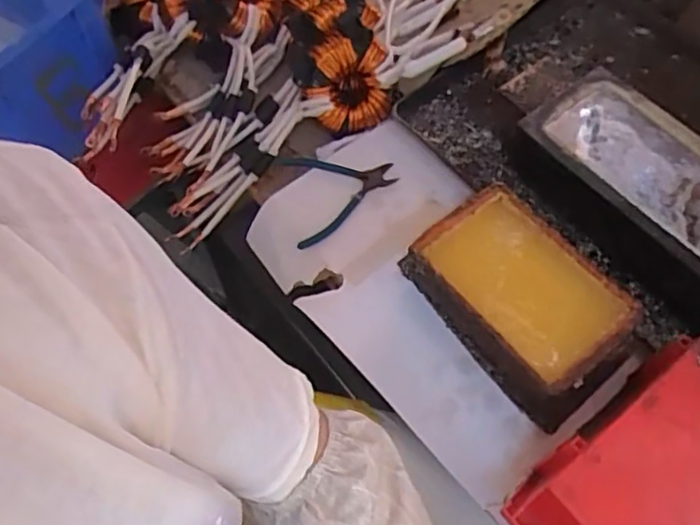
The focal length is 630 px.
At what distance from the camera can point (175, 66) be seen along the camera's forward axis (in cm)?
85.8

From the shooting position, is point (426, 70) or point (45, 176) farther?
point (426, 70)

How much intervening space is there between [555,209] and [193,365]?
543 millimetres

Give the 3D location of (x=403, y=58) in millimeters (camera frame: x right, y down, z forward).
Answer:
(67, -254, 778)

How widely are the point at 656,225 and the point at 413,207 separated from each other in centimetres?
25.7

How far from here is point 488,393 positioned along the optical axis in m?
0.625

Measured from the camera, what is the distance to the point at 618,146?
0.668m

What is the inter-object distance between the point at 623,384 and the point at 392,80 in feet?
1.427

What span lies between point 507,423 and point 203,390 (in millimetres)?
405

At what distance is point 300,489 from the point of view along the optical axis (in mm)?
369

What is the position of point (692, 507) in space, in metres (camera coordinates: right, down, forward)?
(0.255, 0.182, 0.470)

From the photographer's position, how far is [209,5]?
77.5 centimetres

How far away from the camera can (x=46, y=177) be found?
22.0cm

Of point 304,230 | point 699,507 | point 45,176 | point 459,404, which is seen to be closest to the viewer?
point 45,176

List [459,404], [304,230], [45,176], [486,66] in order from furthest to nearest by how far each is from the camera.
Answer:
[486,66]
[304,230]
[459,404]
[45,176]

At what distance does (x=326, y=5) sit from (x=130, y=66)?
25.3 centimetres

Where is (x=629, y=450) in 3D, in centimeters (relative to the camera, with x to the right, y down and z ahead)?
(21.6, 14.6, 48.8)

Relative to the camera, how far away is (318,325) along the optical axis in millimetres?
657

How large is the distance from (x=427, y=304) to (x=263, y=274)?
0.189 metres

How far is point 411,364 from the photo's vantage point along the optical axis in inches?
25.12

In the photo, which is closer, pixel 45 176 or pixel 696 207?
pixel 45 176

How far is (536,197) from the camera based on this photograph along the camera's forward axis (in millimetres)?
721

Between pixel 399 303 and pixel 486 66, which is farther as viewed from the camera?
pixel 486 66
